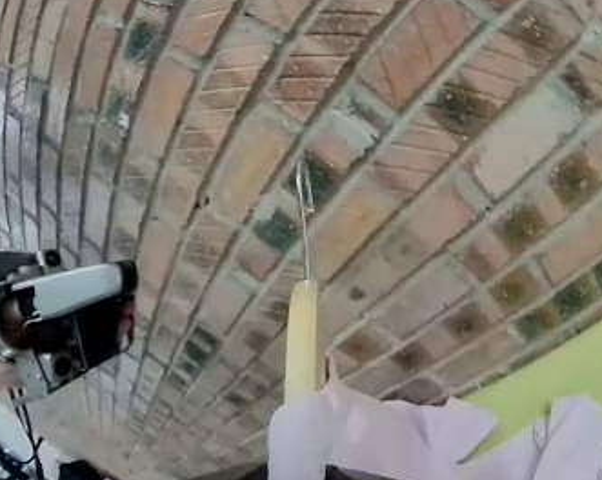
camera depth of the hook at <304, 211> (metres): 0.308
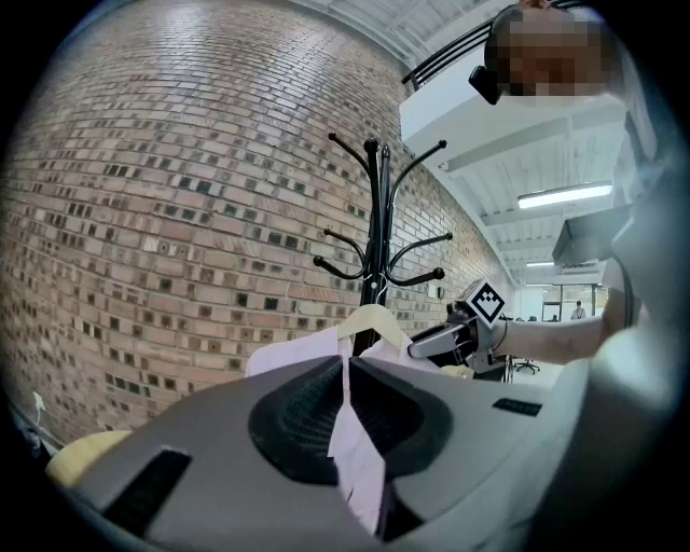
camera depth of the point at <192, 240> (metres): 0.431
